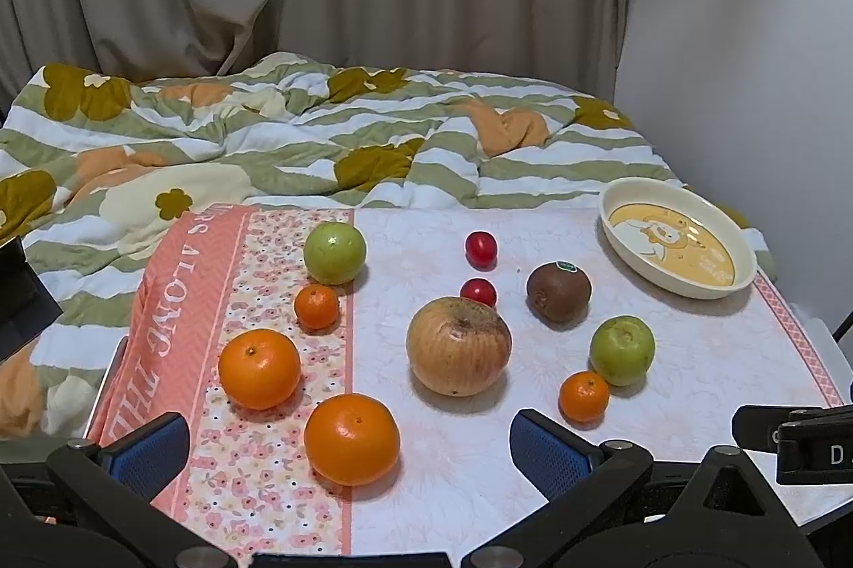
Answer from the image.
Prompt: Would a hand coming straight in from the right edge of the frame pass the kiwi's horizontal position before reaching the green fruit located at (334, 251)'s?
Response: yes

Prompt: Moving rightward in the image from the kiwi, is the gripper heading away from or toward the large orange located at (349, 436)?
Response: away from

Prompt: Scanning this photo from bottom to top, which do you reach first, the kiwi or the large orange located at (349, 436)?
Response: the large orange

